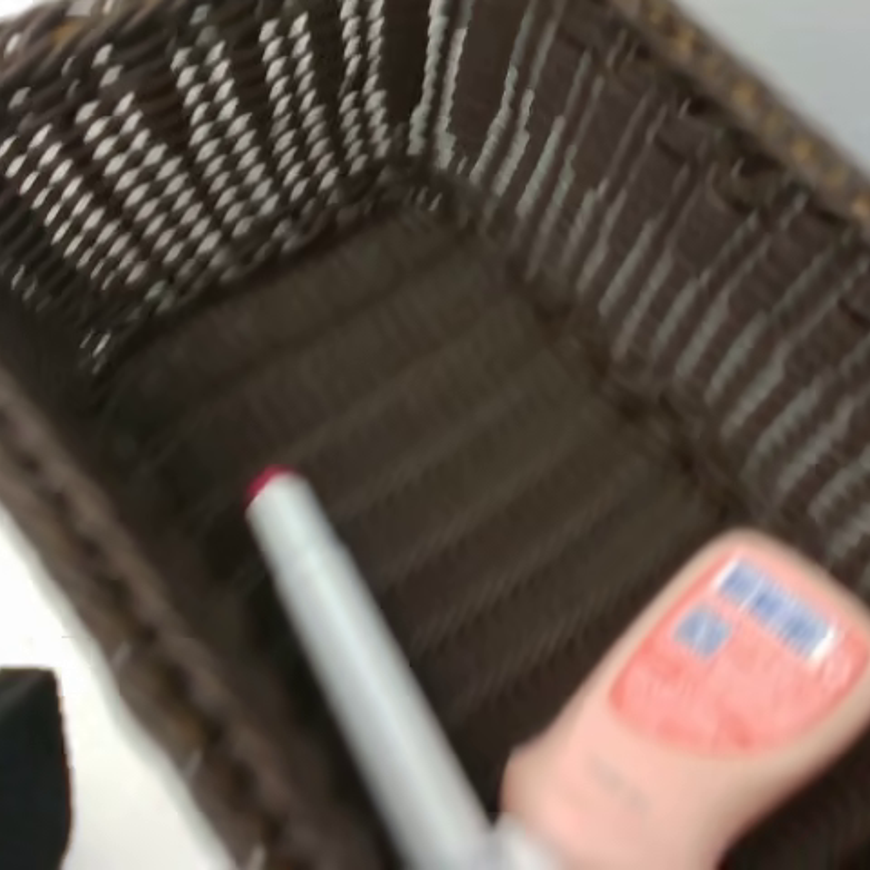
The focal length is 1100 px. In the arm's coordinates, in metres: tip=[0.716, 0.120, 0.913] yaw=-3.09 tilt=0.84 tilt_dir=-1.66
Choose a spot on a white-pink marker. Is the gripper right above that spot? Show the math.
White-pink marker: at (350, 653)
Going straight down, the gripper lands at: (368, 829)
Gap right in the image ≈ -0.004 m
Gap up in the image ≈ 0.037 m
Image right, in the arm's axes = (cos(yaw), sin(yaw)) = (cos(-3.09), sin(-3.09)) = (-0.999, -0.052)
Image up, in the arm's axes = (-sin(yaw), cos(yaw)) = (0.052, -0.999)
Move = gap right * image right + gap up * image up = -0.004 * (-0.999, -0.052) + 0.037 * (0.052, -0.999) = (0.006, -0.037) m
New position = tip + move = (0.716, 0.120) + (0.006, -0.037) = (0.722, 0.083) m
Length of the move = sqrt(0.006^2 + (-0.037)^2) = 0.037 m
Lined up (within 0.02 m)? 0.037 >= 0.02, so no
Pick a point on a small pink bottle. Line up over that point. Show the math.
Small pink bottle: at (722, 707)
Going straight down, the gripper lands at: (368, 829)
Gap right in the image ≈ 0.079 m
Gap up in the image ≈ 0.027 m
Image right, in the arm's axes = (cos(yaw), sin(yaw)) = (cos(-3.09), sin(-3.09)) = (-0.999, -0.052)
Image up, in the arm's axes = (-sin(yaw), cos(yaw)) = (0.052, -0.999)
Move = gap right * image right + gap up * image up = 0.079 * (-0.999, -0.052) + 0.027 * (0.052, -0.999) = (-0.078, -0.031) m
New position = tip + move = (0.716, 0.120) + (-0.078, -0.031) = (0.638, 0.089) m
Length of the move = sqrt((-0.078)^2 + (-0.031)^2) = 0.084 m
Lined up before moving (within 0.02 m)? 0.084 >= 0.02, so no
